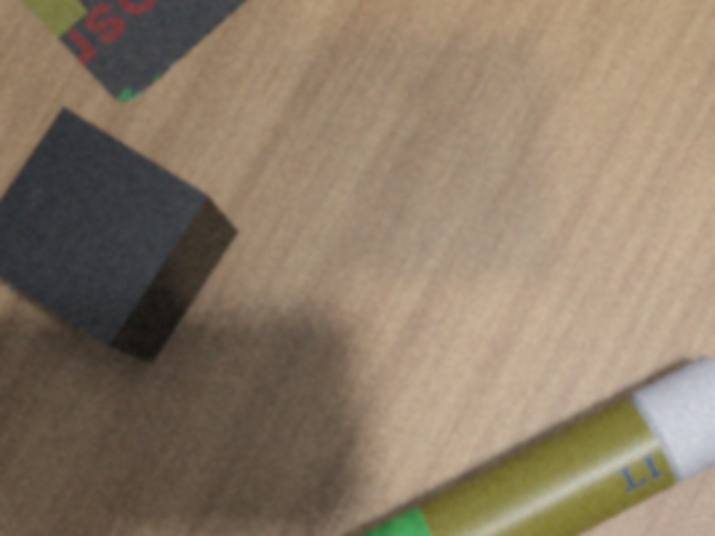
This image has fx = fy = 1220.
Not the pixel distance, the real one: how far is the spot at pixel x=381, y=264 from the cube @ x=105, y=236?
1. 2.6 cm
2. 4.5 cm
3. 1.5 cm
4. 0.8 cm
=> 2
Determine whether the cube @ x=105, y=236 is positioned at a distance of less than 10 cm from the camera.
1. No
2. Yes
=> 1
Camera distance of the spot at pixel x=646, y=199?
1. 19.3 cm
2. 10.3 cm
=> 1
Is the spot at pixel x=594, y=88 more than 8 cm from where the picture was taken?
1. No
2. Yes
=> 2
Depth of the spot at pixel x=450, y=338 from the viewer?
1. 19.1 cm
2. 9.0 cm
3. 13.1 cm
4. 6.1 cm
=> 1
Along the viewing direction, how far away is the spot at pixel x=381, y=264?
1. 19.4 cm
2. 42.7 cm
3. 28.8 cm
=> 1
